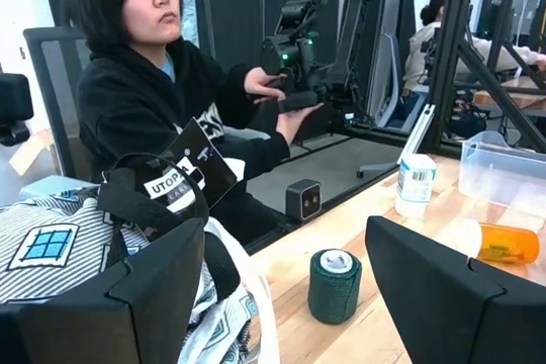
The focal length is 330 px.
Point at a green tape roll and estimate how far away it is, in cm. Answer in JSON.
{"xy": [336, 267], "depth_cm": 28.8}
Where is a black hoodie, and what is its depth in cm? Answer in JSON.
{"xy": [124, 129], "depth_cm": 49.7}
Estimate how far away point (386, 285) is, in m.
0.093
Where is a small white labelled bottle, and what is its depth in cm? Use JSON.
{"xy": [417, 175], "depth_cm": 44.1}
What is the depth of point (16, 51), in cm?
206.5
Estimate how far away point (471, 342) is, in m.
0.062
